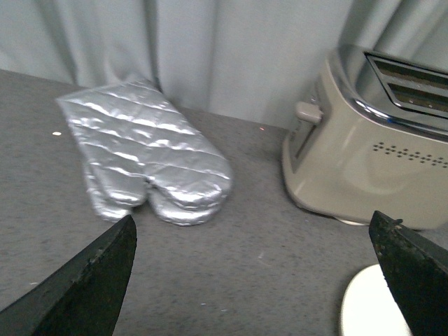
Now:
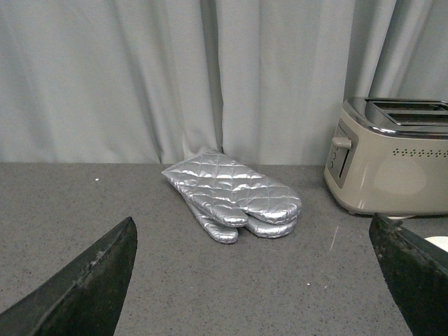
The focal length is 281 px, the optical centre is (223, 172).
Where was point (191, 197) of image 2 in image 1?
[81, 145]
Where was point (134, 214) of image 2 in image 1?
[0, 153]
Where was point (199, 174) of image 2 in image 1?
[109, 112]
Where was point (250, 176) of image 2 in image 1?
[180, 130]
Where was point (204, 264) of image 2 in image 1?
[66, 250]
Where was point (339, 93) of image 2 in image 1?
[332, 34]
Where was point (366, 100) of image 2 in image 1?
[366, 54]
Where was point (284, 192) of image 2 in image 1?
[212, 165]
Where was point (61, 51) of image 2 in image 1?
out of view
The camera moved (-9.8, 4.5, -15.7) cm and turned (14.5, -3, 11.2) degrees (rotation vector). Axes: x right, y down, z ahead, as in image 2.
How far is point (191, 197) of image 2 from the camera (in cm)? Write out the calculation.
In image 1: (81, 145)
Lens distortion: small
Without the rotation = (81, 145) rotated by (-14.5, 3, -11.2) degrees = (101, 243)
Shift in x = 101 - 191 = -90 px
Pixels from centre = 101 - 223 = -122 px
Depth = (focal length * move right - pixels from centre * move ahead) / shift = (281 * (-9.8) - (-122) * (-15.7)) / (-90) = (-2753.8 - 1915.4) / (-90) = -4669.2 / (-90) = 51.9 cm
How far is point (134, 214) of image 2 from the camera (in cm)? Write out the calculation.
In image 1: (0, 153)
Lens distortion: small
Without the rotation = (0, 153) rotated by (-14.5, 3, -11.2) degrees = (23, 266)
Shift in x = 23 - 134 = -111 px
Pixels from centre = 23 - 223 = -200 px
Depth = (focal length * move right - pixels from centre * move ahead) / shift = (281 * (-9.8) - (-200) * (-15.7)) / (-111) = (-2753.8 - 3140) / (-111) = -5893.8 / (-111) = 53.1 cm
